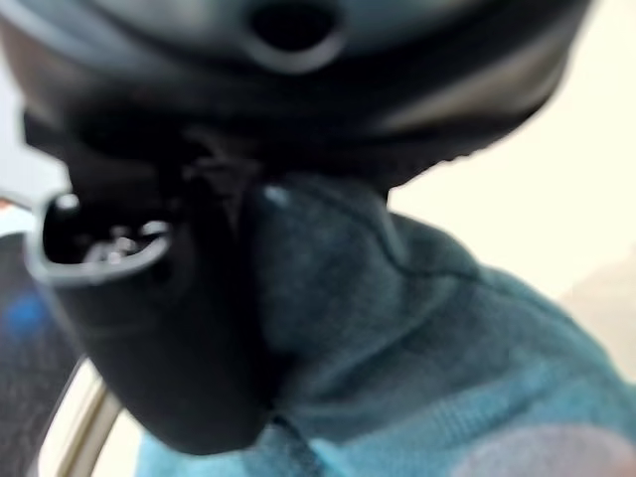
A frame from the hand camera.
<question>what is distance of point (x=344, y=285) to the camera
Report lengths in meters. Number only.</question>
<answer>0.073</answer>
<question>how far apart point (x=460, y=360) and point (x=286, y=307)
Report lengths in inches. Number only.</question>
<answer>1.9</answer>
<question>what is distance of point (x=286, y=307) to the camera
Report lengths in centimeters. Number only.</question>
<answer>7.6</answer>
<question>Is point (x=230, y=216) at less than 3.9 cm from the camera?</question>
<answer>no</answer>
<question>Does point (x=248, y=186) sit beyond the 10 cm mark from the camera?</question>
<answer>no</answer>
